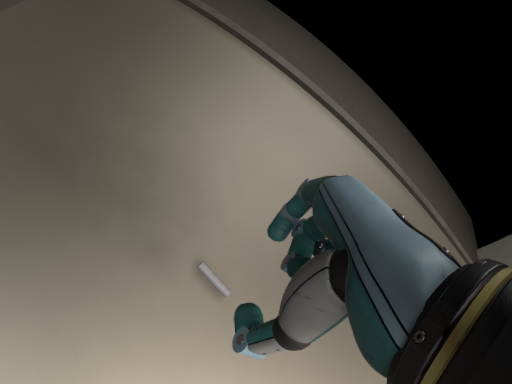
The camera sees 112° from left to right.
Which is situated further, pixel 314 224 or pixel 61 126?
pixel 61 126

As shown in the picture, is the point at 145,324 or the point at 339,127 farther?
the point at 339,127

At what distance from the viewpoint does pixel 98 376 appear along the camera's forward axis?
163 millimetres

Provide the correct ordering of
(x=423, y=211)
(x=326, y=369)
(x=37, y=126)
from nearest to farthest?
(x=37, y=126), (x=326, y=369), (x=423, y=211)

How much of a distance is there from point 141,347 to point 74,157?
0.208 metres

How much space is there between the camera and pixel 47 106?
0.237 m

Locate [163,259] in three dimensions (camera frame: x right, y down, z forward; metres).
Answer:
(-0.095, 0.069, 0.252)

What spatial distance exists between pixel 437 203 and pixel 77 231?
14.109 ft

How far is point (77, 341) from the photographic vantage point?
169 millimetres

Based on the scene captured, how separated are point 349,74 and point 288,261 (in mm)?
3999

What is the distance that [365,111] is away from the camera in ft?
10.063

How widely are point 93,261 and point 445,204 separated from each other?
4799mm

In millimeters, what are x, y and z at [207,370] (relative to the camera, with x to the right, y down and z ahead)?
(-49, 180, 220)

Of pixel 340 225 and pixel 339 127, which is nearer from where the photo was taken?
pixel 340 225

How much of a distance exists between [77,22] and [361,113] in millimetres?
3150

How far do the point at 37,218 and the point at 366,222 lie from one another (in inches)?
10.73

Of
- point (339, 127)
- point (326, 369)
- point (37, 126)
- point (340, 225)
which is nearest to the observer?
point (340, 225)

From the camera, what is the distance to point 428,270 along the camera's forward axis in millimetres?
64

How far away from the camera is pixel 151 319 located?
217mm

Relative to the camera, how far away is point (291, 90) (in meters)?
0.547

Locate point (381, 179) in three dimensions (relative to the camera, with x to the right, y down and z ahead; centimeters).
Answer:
(31.3, -3.1, 60.4)

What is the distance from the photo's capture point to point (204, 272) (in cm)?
26.2

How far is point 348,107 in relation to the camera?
2.780m
